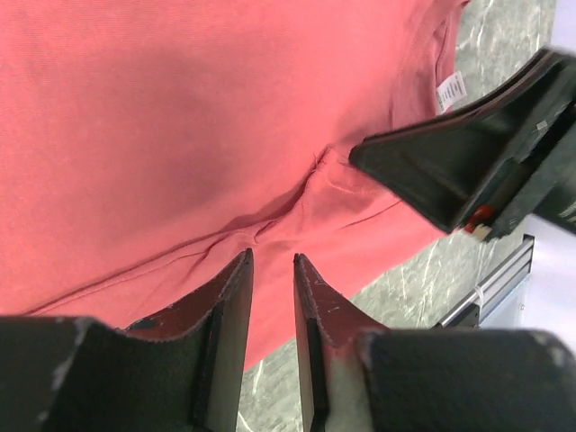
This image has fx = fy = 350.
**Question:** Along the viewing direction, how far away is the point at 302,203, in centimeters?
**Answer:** 24.8

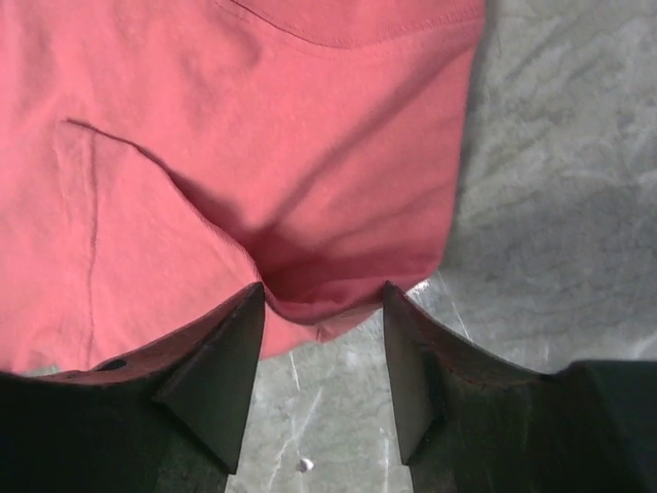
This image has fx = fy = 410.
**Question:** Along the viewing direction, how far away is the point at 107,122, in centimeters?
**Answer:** 20.7

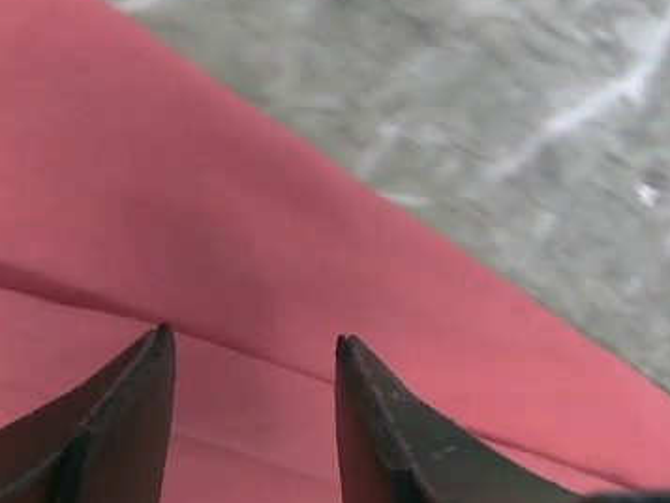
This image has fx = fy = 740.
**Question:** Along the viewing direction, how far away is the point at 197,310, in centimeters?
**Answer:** 20.5

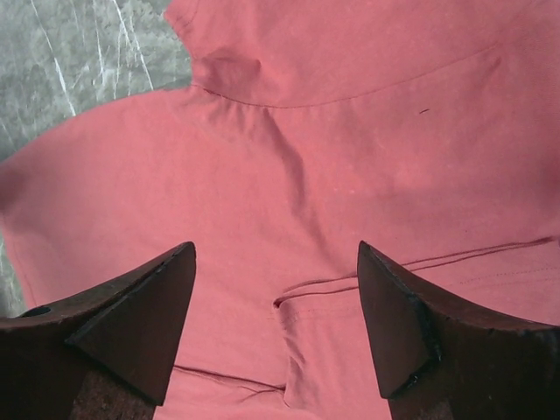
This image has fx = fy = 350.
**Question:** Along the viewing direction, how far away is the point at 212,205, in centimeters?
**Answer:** 28.7

